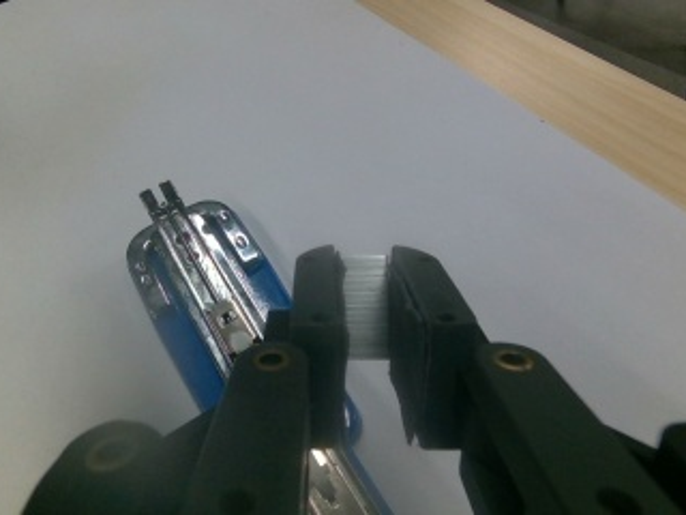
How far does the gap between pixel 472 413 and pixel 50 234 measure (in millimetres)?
245

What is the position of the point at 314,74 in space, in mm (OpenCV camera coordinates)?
(-19, -119, 301)

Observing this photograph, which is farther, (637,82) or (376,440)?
(637,82)

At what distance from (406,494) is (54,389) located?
0.490 ft

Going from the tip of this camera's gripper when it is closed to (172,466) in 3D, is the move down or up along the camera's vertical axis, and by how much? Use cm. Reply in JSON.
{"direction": "down", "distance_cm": 1.8}

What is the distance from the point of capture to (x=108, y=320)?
208 mm

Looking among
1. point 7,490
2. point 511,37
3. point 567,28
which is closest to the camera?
point 7,490

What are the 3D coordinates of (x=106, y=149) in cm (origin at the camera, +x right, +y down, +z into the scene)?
(-14.3, -6.5, 27.3)

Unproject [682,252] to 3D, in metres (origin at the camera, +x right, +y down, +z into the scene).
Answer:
(0.150, -0.002, 0.212)

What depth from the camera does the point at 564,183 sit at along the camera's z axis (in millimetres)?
238

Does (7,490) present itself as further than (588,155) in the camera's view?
No

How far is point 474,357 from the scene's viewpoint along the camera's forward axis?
0.070 metres

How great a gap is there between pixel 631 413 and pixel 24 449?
233mm

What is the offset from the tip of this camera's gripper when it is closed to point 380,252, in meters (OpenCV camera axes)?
(0.014, -0.009, 0.108)

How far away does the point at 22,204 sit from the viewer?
0.825 ft

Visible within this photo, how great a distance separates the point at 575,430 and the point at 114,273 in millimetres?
217

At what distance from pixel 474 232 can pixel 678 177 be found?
0.441ft

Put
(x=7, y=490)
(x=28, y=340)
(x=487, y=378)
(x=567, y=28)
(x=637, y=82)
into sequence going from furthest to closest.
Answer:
(x=567, y=28) → (x=637, y=82) → (x=28, y=340) → (x=7, y=490) → (x=487, y=378)

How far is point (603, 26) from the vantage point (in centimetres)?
143.9

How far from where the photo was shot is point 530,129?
26.1 cm

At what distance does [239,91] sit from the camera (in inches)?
11.63

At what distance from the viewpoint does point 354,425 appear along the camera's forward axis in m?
0.175

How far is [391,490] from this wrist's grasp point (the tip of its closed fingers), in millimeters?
93

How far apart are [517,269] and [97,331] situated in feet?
0.627

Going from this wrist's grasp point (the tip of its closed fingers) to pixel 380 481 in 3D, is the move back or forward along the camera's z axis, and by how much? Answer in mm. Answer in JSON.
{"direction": "forward", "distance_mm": 54}

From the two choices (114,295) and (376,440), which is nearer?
(376,440)

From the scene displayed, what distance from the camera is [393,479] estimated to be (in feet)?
0.546
